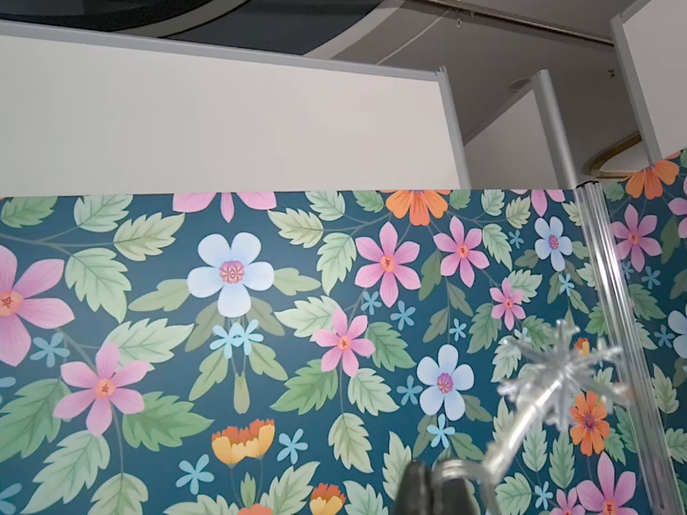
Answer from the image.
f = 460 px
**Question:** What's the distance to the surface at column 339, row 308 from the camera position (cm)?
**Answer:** The camera is 59.2 cm from the surface at column 339, row 308.

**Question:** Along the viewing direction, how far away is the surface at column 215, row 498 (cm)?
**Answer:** 52.4 cm from the camera.

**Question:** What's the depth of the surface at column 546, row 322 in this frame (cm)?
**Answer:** 68.0 cm.

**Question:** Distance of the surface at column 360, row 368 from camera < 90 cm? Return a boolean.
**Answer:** true

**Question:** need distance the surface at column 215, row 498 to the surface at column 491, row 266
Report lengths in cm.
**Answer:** Roughly 42.8 cm in a straight line.

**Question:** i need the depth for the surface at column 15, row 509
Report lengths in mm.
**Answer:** Its depth is about 484 mm.

